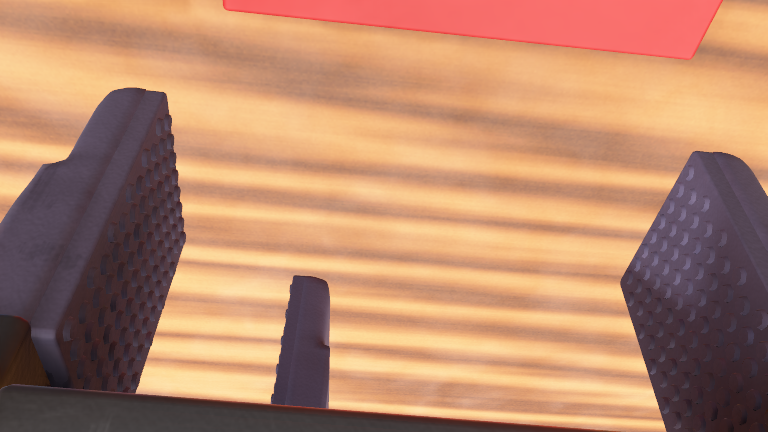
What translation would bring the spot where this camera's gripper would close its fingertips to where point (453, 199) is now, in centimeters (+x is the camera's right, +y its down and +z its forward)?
(3.2, -0.6, 24.6)

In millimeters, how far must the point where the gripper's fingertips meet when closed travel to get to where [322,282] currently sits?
64

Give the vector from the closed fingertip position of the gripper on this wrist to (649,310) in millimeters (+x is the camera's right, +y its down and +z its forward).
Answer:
(46, 22, 1)

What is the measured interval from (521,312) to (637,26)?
0.25 m

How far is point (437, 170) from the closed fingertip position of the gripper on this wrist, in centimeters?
23.2

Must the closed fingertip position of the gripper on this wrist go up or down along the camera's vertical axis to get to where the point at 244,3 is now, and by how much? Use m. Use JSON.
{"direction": "up", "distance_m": 0.072}

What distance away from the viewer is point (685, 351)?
0.383 ft

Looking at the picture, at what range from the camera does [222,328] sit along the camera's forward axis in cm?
46.2

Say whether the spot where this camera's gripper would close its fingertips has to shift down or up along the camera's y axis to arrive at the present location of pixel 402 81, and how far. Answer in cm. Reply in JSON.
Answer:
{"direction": "up", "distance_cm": 6.1}

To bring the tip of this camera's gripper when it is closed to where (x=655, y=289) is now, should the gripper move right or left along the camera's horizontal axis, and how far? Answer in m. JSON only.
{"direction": "right", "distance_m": 0.046}

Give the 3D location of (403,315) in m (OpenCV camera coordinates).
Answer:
(0.013, 0.068, 0.455)

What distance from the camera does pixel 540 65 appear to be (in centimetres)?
31.5

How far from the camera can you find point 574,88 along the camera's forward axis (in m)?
0.33

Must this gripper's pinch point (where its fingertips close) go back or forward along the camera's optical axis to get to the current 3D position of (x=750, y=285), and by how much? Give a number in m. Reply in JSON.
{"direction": "back", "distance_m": 0.030}

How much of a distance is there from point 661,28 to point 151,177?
0.683ft

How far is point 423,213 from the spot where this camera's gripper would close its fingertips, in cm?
25.4

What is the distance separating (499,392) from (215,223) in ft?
0.91

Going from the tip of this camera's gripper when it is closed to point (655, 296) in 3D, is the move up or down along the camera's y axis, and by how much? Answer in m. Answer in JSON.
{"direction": "down", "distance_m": 0.019}

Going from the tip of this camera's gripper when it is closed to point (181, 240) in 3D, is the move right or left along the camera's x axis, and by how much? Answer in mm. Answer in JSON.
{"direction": "left", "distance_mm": 49}

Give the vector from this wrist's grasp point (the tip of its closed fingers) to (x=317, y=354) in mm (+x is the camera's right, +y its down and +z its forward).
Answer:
(-24, 39, 39)
